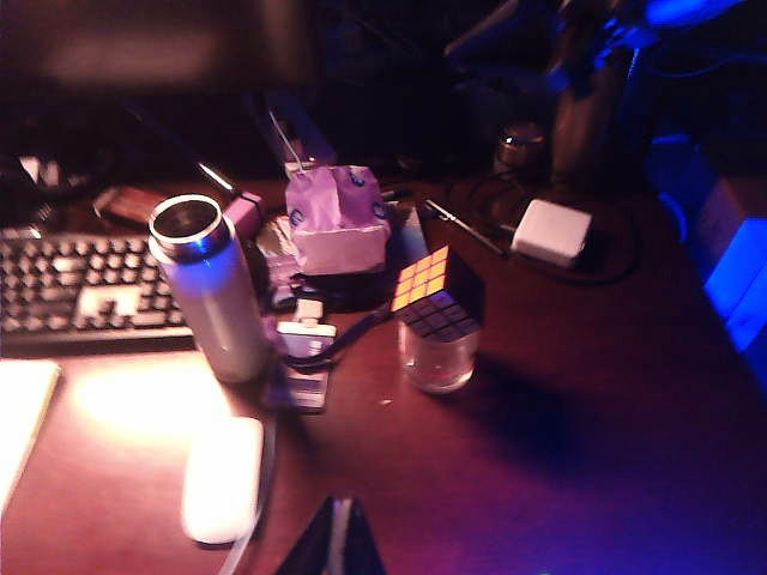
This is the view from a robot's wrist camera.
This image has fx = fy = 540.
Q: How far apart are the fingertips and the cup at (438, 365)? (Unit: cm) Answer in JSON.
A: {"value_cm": 42.2}
